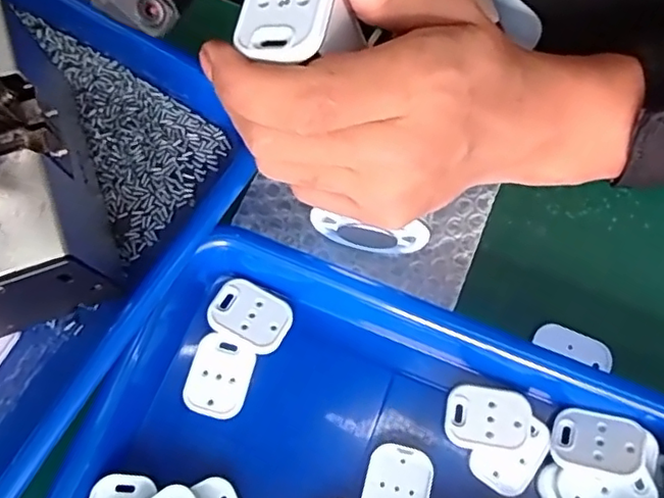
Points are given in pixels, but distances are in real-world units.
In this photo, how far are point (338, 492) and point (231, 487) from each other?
50mm

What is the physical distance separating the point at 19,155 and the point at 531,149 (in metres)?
0.209

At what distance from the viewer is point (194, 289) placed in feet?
1.002

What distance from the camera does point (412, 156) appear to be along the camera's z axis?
21.0cm

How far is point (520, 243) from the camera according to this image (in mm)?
326

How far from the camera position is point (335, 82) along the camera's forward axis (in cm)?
18.3

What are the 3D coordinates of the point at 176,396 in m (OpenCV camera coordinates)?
(-0.076, 0.072, 0.296)

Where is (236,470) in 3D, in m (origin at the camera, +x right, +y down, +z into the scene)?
(-0.046, 0.105, 0.288)

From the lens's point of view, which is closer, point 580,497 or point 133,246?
point 580,497

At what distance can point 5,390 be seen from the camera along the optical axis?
0.296 m

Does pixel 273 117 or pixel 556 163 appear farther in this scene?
pixel 556 163

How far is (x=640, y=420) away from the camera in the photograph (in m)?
0.281

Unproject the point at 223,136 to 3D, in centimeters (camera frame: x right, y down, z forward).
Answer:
(-5.9, -6.1, 33.0)

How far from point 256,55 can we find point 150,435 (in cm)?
19.0

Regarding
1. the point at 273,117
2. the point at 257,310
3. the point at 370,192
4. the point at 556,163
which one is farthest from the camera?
the point at 257,310

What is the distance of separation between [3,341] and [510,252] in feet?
0.857

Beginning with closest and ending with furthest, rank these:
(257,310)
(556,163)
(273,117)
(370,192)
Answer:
(273,117), (370,192), (556,163), (257,310)

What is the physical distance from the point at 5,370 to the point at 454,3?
0.264 metres

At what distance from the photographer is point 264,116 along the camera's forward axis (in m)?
0.188

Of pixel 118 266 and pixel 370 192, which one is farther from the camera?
pixel 118 266

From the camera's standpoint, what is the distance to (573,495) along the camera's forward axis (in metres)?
0.278

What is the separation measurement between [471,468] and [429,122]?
0.175 m

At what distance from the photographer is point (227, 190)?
0.988ft
